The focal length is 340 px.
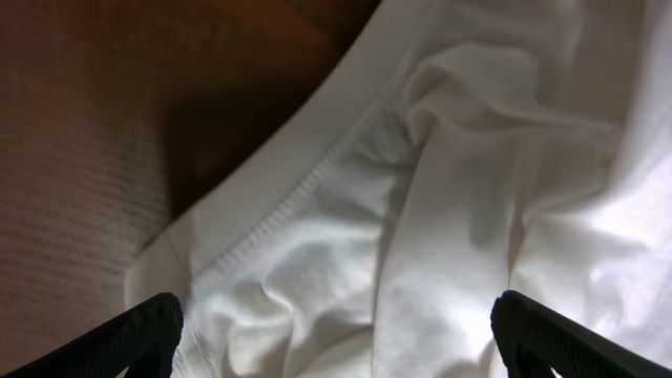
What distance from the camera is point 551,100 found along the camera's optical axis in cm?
13.1

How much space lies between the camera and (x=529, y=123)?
0.437 feet

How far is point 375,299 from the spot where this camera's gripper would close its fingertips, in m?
0.045

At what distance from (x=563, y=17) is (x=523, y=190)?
0.214 ft

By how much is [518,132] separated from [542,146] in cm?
1.4

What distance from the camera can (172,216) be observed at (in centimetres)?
11.2

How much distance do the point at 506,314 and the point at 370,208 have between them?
5.5 cm

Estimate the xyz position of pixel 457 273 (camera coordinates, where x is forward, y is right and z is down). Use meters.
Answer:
(0.139, 0.048, 0.034)

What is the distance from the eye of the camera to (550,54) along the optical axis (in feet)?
0.410

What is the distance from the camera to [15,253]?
0.106m

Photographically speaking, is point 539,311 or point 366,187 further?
point 366,187

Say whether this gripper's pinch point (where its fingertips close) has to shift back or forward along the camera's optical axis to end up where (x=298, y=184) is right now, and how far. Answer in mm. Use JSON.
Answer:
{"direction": "forward", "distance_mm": 23}

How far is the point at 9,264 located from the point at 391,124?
0.430 ft

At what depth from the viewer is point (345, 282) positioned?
0.131 metres

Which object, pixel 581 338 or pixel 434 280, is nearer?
pixel 581 338

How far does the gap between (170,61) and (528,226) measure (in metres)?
0.146

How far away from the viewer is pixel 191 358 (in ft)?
0.416

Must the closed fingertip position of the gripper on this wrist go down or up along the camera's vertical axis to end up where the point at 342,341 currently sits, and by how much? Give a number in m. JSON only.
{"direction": "down", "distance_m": 0.028}

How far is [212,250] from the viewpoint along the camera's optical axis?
118 mm

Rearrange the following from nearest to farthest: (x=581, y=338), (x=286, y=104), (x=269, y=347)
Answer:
(x=581, y=338) < (x=286, y=104) < (x=269, y=347)

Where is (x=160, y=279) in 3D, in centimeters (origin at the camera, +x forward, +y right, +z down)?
(11.7, -6.2, 3.1)

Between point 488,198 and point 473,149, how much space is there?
0.071ft

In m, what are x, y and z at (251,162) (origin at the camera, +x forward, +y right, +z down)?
(0.113, -0.029, -0.009)

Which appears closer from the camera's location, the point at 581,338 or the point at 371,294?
the point at 581,338

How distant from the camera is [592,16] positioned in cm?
12.3

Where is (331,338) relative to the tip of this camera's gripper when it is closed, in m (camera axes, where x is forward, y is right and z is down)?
(0.041, -0.002, 0.026)

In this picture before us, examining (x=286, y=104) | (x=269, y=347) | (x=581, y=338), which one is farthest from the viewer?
(x=269, y=347)
